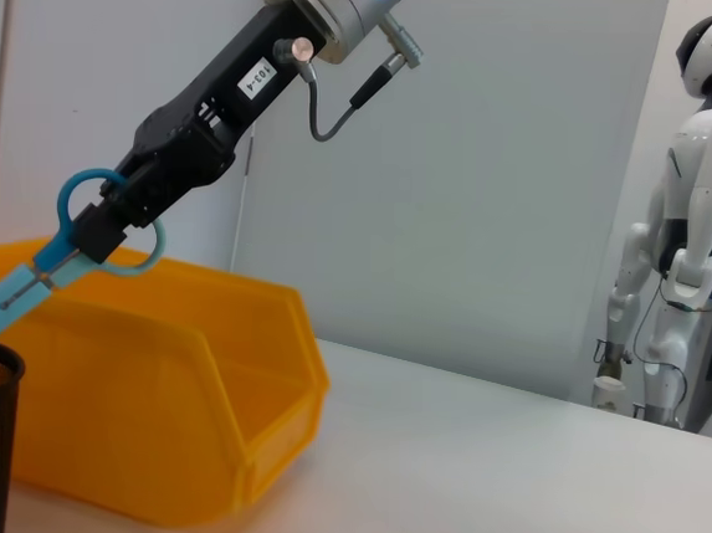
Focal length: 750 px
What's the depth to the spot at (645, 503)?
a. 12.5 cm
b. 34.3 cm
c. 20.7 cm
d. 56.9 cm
d
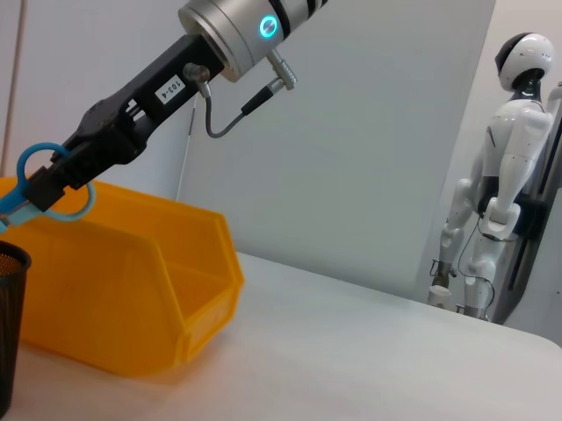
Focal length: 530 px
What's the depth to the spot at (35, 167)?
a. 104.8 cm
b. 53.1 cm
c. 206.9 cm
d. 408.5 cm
b
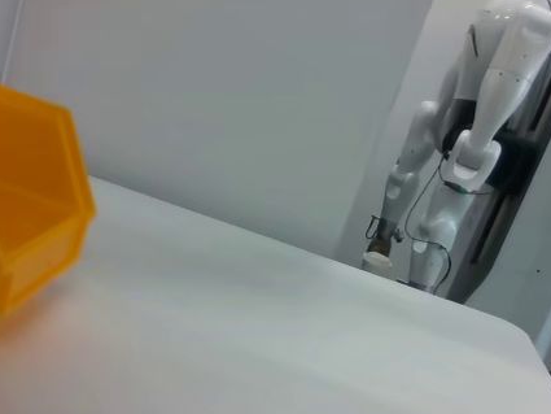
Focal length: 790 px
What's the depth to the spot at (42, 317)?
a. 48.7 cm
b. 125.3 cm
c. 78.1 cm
a
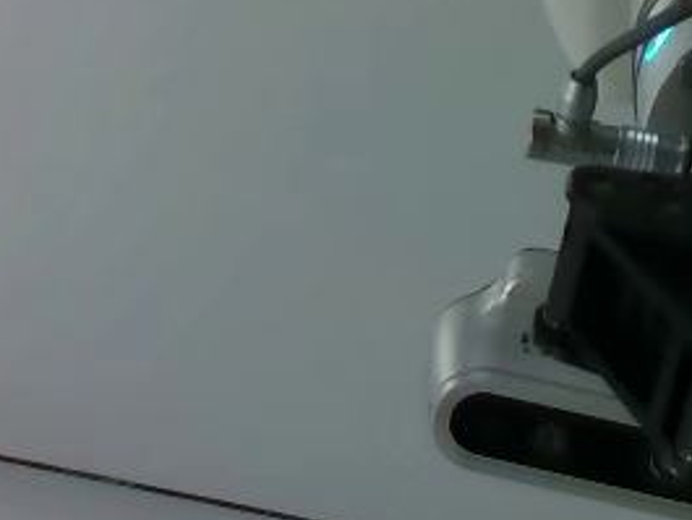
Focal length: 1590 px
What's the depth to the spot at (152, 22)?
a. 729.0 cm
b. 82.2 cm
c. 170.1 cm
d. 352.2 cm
b
